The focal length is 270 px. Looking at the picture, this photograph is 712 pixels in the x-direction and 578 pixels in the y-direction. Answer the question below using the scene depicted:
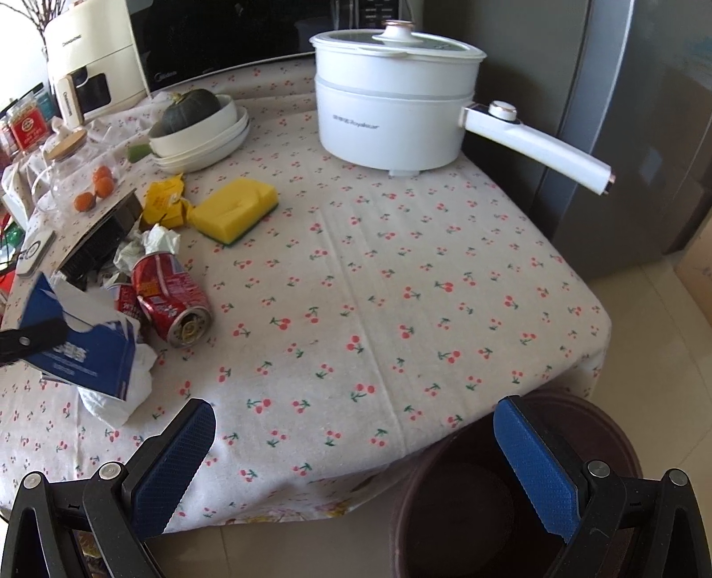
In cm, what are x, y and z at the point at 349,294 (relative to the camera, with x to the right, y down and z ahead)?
(-0.1, -0.2, 27.2)

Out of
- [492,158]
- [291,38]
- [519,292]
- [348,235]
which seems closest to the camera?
[519,292]

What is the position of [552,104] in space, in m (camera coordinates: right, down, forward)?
(0.318, -0.302, 0.328)

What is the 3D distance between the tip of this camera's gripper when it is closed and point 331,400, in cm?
9.2

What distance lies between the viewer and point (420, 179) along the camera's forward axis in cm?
39.7

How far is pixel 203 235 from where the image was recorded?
1.076ft

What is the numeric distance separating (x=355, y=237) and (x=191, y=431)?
27.0 centimetres

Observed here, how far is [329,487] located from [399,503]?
0.058m

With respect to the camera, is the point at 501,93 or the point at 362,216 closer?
the point at 362,216

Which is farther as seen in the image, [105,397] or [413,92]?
[413,92]

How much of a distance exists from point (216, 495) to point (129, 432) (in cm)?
10.4

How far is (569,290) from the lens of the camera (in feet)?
0.902

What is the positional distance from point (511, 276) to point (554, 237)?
0.225m

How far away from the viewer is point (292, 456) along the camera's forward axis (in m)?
0.185

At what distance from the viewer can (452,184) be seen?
0.392 meters

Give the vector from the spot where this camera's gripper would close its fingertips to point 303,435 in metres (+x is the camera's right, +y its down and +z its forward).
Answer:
(-0.034, 0.060, 0.066)

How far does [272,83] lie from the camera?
0.460m

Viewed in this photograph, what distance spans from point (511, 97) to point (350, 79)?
325mm

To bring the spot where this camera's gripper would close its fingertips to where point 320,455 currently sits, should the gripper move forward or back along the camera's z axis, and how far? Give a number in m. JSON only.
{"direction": "forward", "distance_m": 0.057}

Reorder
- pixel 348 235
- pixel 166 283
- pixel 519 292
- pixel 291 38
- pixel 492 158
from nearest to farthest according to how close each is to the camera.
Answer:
pixel 166 283, pixel 519 292, pixel 348 235, pixel 291 38, pixel 492 158

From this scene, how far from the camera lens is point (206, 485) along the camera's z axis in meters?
0.174

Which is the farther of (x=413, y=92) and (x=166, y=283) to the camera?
(x=413, y=92)

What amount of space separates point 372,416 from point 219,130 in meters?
0.444

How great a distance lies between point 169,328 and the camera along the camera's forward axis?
0.714 ft

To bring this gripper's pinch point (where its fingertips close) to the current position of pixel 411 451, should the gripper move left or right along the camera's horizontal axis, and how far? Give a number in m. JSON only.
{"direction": "right", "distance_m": 0.043}

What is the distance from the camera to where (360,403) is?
0.210 metres

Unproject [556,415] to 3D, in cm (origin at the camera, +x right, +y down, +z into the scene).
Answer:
(20.9, 12.2, 24.1)
